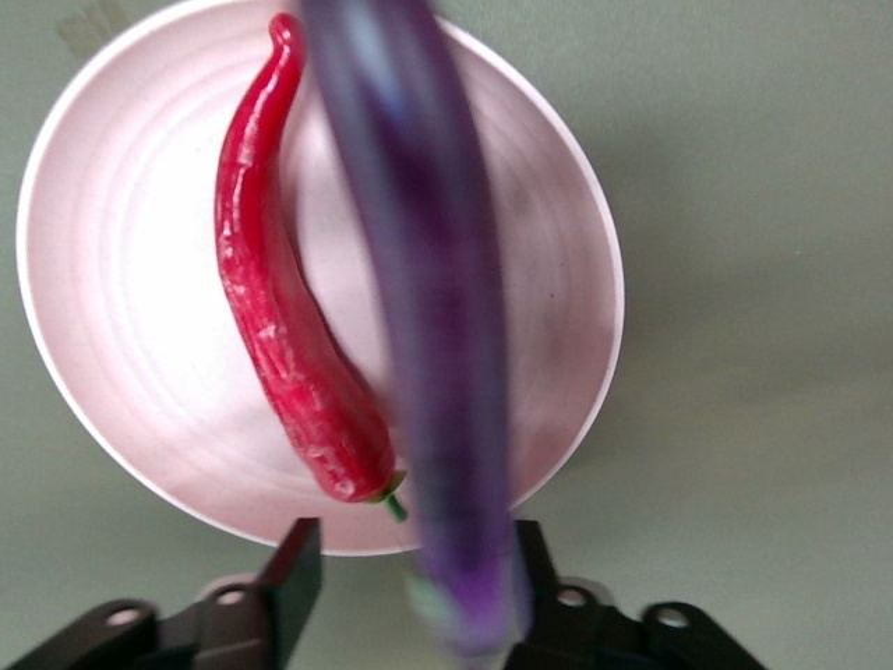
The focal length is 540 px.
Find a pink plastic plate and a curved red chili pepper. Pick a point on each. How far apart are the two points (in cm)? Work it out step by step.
Pink plastic plate: at (85, 320), depth: about 18.3 cm
Curved red chili pepper: at (285, 320), depth: about 17.5 cm
Gap in the image plane: about 7.1 cm
Depth gap = 18.3 - 17.5 = 0.8 cm
Straight-line distance = sqrt(gap in the image plane^2 + depth gap^2) = sqrt(7.1^2 + 0.8^2) = 7.1 cm
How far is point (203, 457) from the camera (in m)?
0.209
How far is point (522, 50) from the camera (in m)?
0.166
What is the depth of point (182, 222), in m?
0.177
